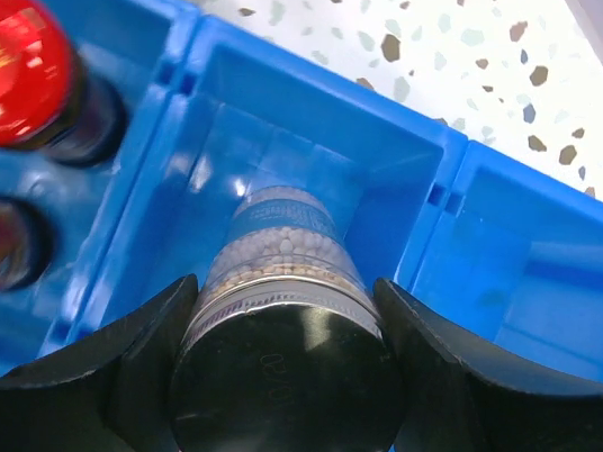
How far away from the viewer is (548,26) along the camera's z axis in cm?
37.2

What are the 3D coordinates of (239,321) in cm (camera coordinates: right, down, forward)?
(-1.3, 2.0, 9.4)

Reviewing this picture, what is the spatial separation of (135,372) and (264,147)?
25.7 cm

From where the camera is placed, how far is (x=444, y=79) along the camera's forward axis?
358 millimetres

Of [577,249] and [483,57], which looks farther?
[483,57]

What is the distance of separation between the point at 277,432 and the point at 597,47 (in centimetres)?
43.2

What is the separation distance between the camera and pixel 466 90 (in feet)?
1.19

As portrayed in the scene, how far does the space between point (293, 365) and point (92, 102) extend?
0.20 meters

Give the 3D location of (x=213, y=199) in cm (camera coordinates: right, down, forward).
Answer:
(-6.5, -1.9, 32.7)

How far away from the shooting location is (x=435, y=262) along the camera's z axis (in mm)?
243

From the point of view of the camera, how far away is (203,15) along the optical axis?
0.22 meters

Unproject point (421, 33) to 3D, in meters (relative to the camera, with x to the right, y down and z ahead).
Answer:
(0.095, -0.152, 0.353)

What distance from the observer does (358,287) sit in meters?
0.12

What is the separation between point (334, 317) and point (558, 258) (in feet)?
1.01

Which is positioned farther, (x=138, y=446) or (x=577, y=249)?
(x=577, y=249)

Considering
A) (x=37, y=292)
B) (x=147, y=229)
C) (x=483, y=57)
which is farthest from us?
(x=483, y=57)

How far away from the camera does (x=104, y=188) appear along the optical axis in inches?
12.29

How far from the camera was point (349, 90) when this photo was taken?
0.754 feet

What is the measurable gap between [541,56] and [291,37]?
0.21 meters

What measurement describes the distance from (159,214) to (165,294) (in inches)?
5.43

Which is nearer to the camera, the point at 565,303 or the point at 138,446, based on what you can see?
the point at 138,446

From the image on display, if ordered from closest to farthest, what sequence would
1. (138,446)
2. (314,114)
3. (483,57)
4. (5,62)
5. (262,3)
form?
(138,446), (5,62), (314,114), (262,3), (483,57)

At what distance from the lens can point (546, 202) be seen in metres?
0.26
